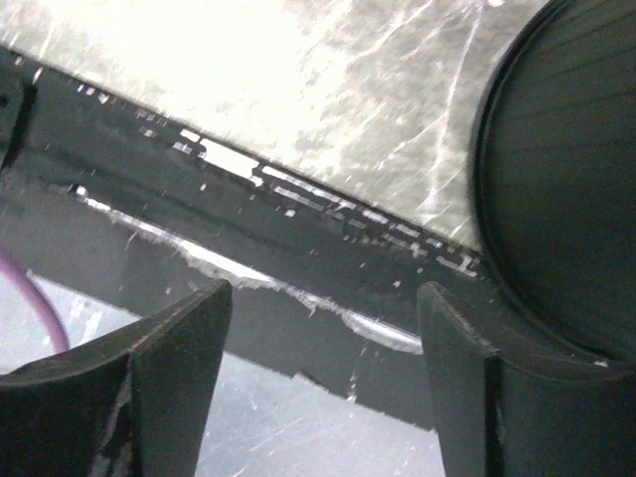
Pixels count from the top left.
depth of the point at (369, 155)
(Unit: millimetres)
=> 254 mm
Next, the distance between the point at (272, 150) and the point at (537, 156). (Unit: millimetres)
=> 144 mm
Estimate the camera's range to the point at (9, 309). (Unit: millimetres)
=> 281 mm
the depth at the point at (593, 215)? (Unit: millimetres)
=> 151 mm
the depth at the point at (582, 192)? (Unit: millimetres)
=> 154 mm
